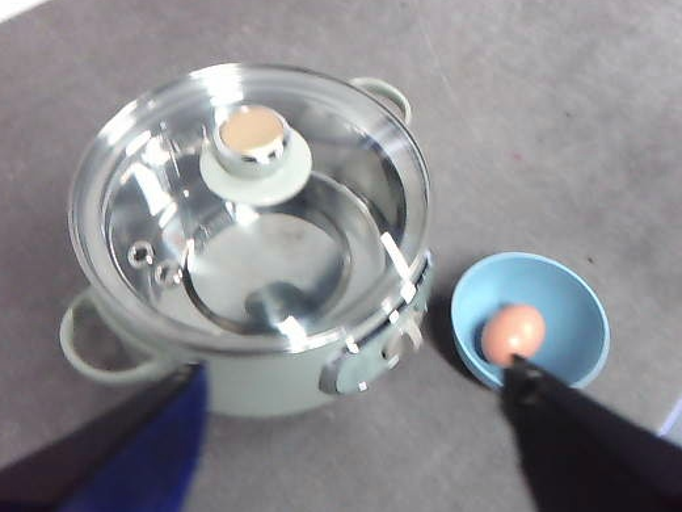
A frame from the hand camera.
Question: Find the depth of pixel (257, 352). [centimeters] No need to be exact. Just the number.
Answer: 35

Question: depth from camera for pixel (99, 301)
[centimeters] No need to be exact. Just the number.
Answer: 37

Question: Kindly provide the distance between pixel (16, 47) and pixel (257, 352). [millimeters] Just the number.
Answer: 529

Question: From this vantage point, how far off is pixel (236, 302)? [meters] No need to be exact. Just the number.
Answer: 0.48

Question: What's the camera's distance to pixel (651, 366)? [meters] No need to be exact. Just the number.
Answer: 0.49

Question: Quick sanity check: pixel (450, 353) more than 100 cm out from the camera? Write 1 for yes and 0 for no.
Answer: 0

